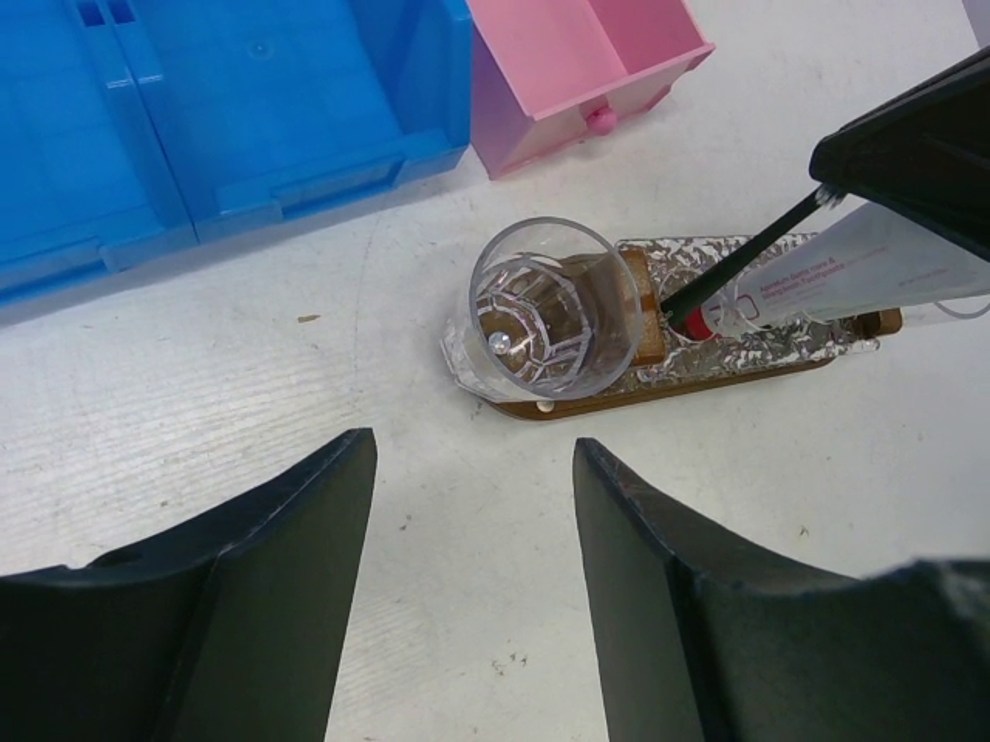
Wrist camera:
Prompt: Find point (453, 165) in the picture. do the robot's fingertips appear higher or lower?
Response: In the picture, the robot's fingertips appear lower than point (453, 165).

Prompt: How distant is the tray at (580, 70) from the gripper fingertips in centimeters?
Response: Around 37.8cm, I'd say.

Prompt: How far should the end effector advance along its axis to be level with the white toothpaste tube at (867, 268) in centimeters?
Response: The white toothpaste tube at (867, 268) is 13.1cm ahead.

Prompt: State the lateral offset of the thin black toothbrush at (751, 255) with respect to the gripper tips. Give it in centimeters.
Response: Best guess: 11.9cm right.

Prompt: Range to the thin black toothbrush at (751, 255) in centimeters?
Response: Somewhere near 27.2cm.

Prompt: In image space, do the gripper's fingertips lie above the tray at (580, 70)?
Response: No.

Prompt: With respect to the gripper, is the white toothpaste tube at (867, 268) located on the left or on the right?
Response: The answer is right.

